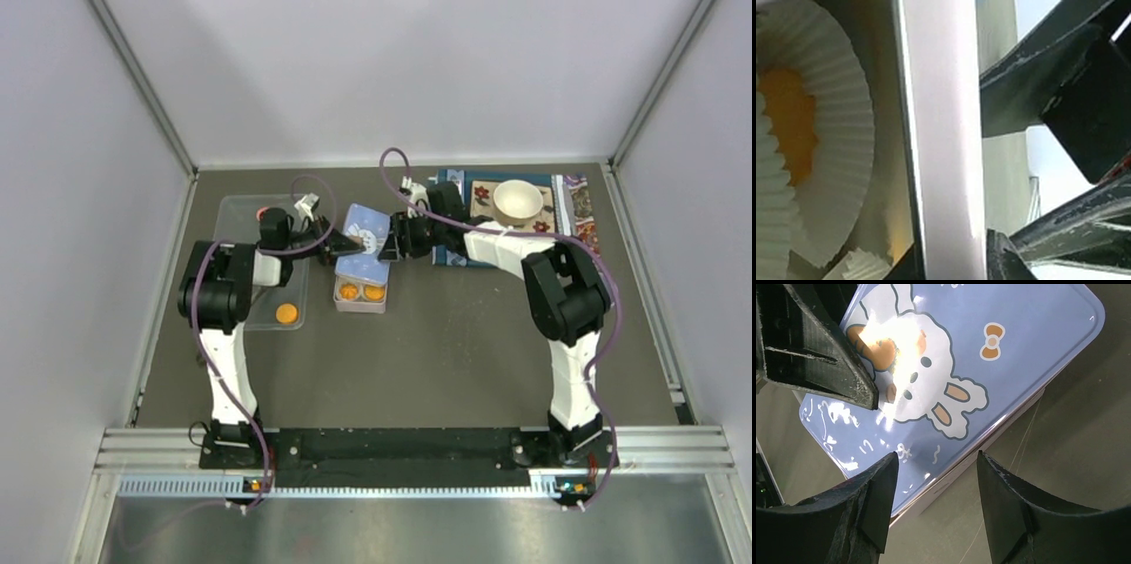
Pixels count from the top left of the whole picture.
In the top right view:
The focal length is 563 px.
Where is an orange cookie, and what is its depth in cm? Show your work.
Location: (789, 115)
Opposite edges: (775, 67), (812, 166)
Span in the image = √((812 − 775)² + (166 − 67)²) = 106 px
Actual span ≈ 3.5 cm
Depth = focal length × actual span ÷ span in the image = 563 × 3.5 ÷ 106 = 18.6 cm
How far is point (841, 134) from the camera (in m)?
0.195
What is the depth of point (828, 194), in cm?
19.1
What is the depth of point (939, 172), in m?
0.086
